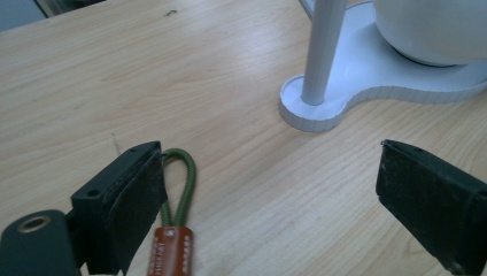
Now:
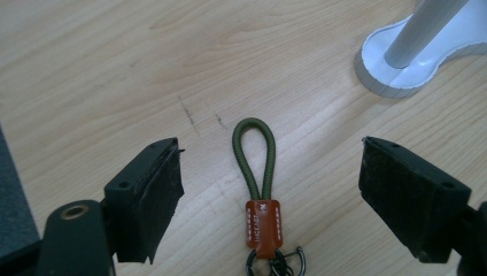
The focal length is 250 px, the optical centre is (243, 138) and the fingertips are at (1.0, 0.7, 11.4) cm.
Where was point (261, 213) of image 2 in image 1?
[168, 240]
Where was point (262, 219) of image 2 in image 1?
[167, 247]
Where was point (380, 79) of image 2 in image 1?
[297, 113]
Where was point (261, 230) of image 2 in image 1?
[164, 260]
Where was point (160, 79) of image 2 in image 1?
[98, 119]
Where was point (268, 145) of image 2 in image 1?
[188, 175]
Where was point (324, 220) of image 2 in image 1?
[241, 251]
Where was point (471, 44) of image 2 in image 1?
[372, 87]
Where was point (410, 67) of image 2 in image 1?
[323, 104]
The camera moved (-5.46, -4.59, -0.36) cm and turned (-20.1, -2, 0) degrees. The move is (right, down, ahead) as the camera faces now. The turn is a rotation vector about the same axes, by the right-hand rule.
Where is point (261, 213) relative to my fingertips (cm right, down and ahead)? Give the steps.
Match in image 1: (168, 240)
Lens distortion: small
Corrected for the turn = (168, 240) rotated by (20.1, 2, 0) degrees = (183, 147)
Disparity in x = 183 − 261 = -78 px
Pixels from centre = 183 − 243 = -60 px
Depth = (focal length × move right − pixels from centre × move ahead) ÷ disparity = (250 × (-5.46) − (-60) × (-0.36)) ÷ (-78) = (-1365 − 21.6) ÷ (-78) = -1386.6 ÷ (-78) = 17.8 cm
Right of the camera = (x − centre x) × depth ÷ focal length = (261 − 243) × 17.8 ÷ 250 = 1.3 cm
Down from the camera = (y − centre y) × depth ÷ focal length = (213 − 138) × 17.8 ÷ 250 = 5.3 cm
Offset = (right, down, depth) − fingertips = (1.3, 5.3, 17.8) − (1.0, 0.7, 11.4) = (0.3, 4.6, 6.4) cm
If I closed now, would that point be between the fingertips? no
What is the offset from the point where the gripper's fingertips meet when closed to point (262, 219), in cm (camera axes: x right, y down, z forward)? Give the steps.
Match in image 1: (167, 247)
Lens distortion: small
Corrected for the turn = (167, 247) rotated by (20.1, 2, 0) degrees = (182, 153)
Disparity in x = 182 − 262 = -80 px
Pixels from centre = 182 − 243 = -61 px
Depth = (focal length × move right − pixels from centre × move ahead) ÷ disparity = (250 × (-5.46) − (-61) × (-0.36)) ÷ (-80) = (-1365 − 21.96) ÷ (-80) = -1386.96 ÷ (-80) = 17.3 cm
Right of the camera = (x − centre x) × depth ÷ focal length = (262 − 243) × 17.3 ÷ 250 = 1.3 cm
Down from the camera = (y − centre y) × depth ÷ focal length = (219 − 138) × 17.3 ÷ 250 = 5.6 cm
Offset = (right, down, depth) − fingertips = (1.3, 5.6, 17.3) − (1.0, 0.7, 11.4) = (0.3, 4.9, 5.9) cm
If I closed now, would that point be between the fingertips? no
